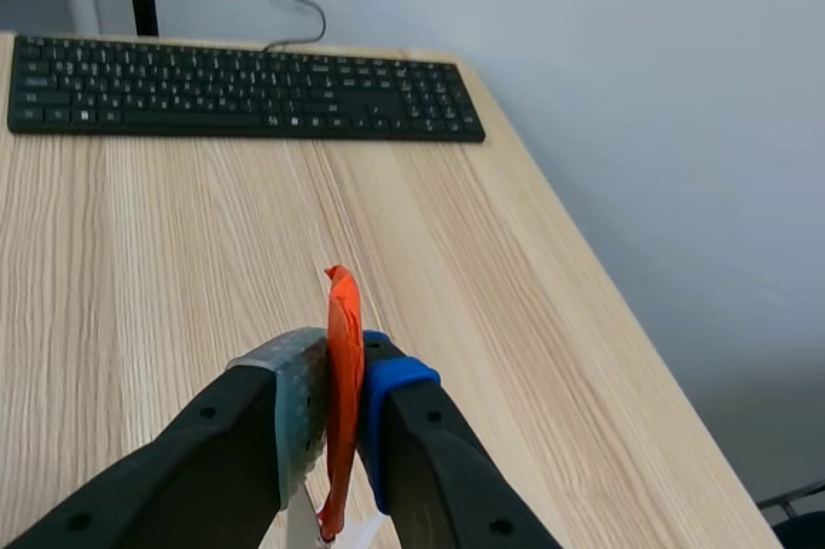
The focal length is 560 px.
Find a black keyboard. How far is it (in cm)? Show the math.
Location: (241, 90)
Edge pixels: (8, 84), (473, 105)
Size in pixels = √((473 − 8)² + (105 − 84)²) = 465 px
Real size ≈ 41.2 cm
Distance from the camera = focal length × real size / size in pixels = 560 × 41.2 / 465 = 49.6 cm
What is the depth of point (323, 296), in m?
0.407
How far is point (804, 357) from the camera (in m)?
0.718
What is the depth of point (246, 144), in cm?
48.3
